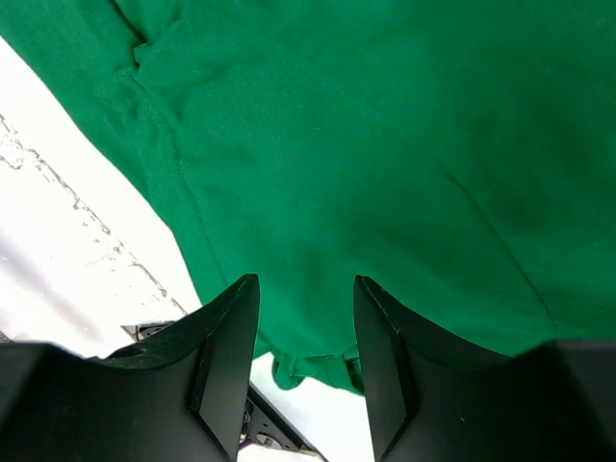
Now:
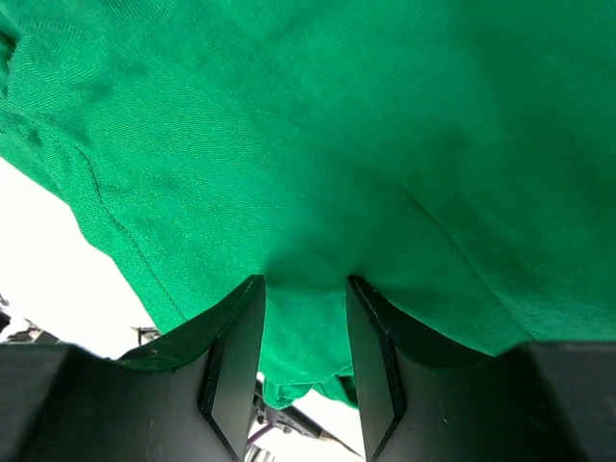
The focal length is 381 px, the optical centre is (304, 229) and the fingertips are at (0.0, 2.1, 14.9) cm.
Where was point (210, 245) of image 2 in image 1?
[262, 215]
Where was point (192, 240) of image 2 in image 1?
[247, 209]
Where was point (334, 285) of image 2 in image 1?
[364, 254]
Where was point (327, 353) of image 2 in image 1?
[345, 326]
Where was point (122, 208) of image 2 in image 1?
[196, 175]
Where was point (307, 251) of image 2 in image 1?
[347, 221]
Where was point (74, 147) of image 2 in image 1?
[165, 122]
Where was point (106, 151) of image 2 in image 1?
[194, 125]
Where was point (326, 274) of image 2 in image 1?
[359, 243]
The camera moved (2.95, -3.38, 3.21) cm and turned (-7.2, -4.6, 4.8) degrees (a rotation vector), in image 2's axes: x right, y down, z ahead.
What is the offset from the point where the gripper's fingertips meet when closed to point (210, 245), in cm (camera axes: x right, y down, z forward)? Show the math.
Match in image 1: (262, 215)
Lens distortion: small
With the camera's turn undone = (262, 215) rotated by (7.2, 4.6, -4.8) degrees = (289, 169)
Shift in x = 289 − 210 = 79 px
Pixels from centre = 289 − 304 = -15 px
Depth = (focal length × move right − pixels from centre × move ahead) ÷ shift = (381 × 2.95 − (-15) × 3.21) ÷ 79 = (1123.95 − (-48.15)) ÷ 79 = 1172.1 ÷ 79 = 14.8 cm
Right of the camera = (x − centre x) × depth ÷ focal length = (210 − 304) × 14.8 ÷ 381 = -3.7 cm
Down from the camera = (y − centre y) × depth ÷ focal length = (245 − 229) × 14.8 ÷ 381 = 0.6 cm
From the fingertips = (right, down, depth) − fingertips = (-3.7, 0.6, 14.8) − (0.0, 2.1, 14.9) = (-3.7, -1.5, -0.1) cm
If I closed now, would that point be between the fingertips? maybe
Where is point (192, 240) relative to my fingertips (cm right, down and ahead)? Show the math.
Match in image 1: (247, 209)
Lens distortion: small
With the camera's turn undone = (247, 209) rotated by (7.2, 4.6, -4.8) degrees = (274, 164)
Shift in x = 274 − 192 = 82 px
Pixels from centre = 274 − 304 = -30 px
Depth = (focal length × move right − pixels from centre × move ahead) ÷ shift = (381 × 2.95 − (-30) × 3.21) ÷ 82 = (1123.95 − (-96.3)) ÷ 82 = 1220.25 ÷ 82 = 14.9 cm
Right of the camera = (x − centre x) × depth ÷ focal length = (192 − 304) × 14.9 ÷ 381 = -4.4 cm
Down from the camera = (y − centre y) × depth ÷ focal length = (240 − 229) × 14.9 ÷ 381 = 0.4 cm
From the fingertips = (right, down, depth) − fingertips = (-4.4, 0.4, 14.9) − (0.0, 2.1, 14.9) = (-4.4, -1.7, 0.0) cm
If I closed now, would that point be between the fingertips? maybe
